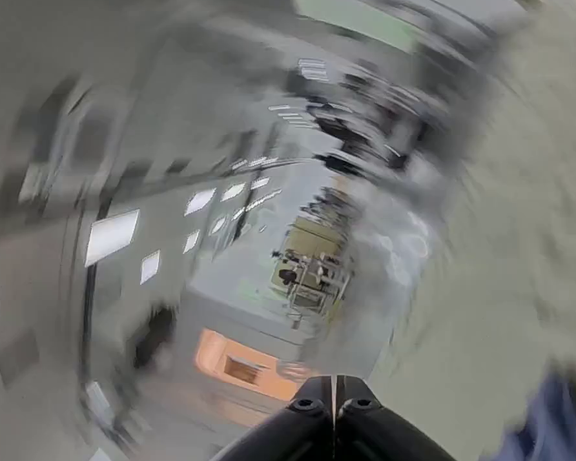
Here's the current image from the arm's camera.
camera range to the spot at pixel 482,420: 58.5 cm.
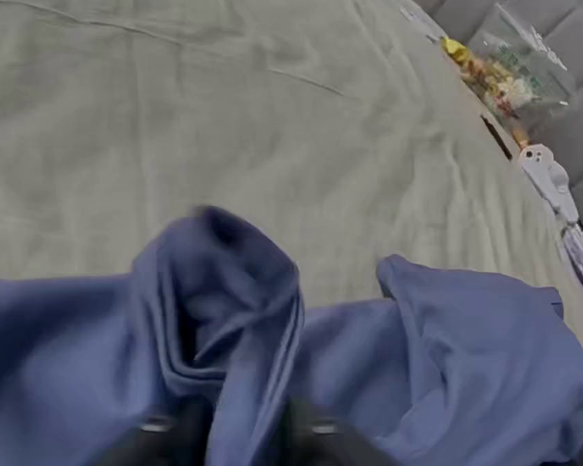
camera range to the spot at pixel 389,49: 54.4 cm.
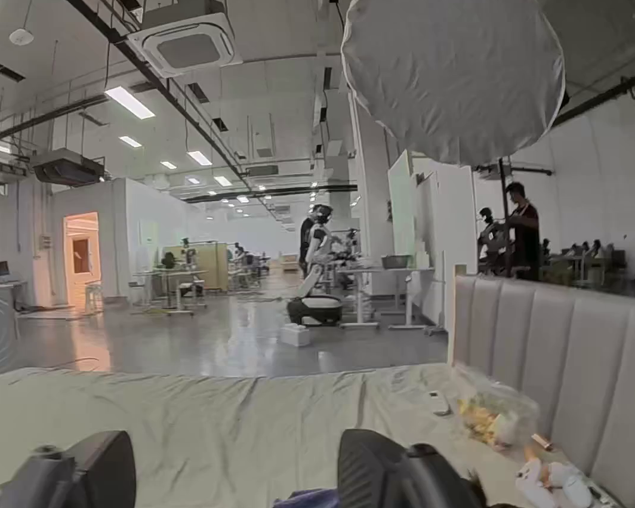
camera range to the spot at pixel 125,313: 538.5 cm.
